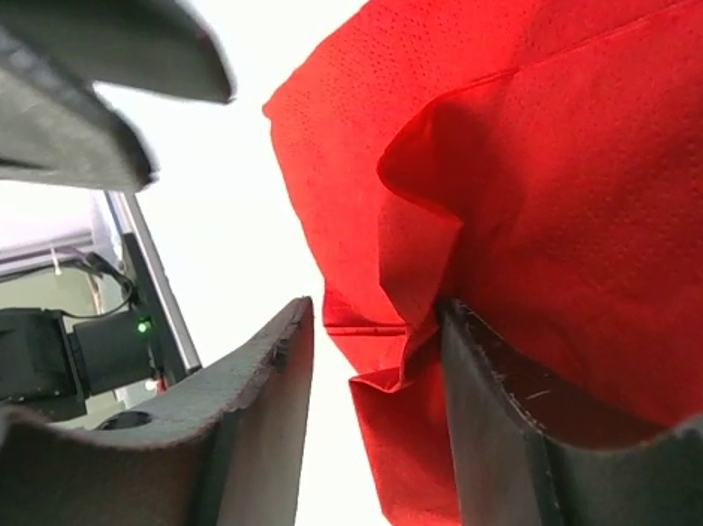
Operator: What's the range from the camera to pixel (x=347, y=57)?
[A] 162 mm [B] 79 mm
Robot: [A]
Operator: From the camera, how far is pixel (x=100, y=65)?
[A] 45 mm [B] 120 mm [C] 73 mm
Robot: [B]
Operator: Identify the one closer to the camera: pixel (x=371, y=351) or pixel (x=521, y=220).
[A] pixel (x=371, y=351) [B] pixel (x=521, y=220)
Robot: [B]
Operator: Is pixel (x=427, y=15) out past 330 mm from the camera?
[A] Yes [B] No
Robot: [B]
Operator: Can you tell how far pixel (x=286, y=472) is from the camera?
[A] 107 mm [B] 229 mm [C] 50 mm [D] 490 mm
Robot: [A]
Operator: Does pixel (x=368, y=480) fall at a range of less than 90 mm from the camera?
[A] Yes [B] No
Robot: [B]
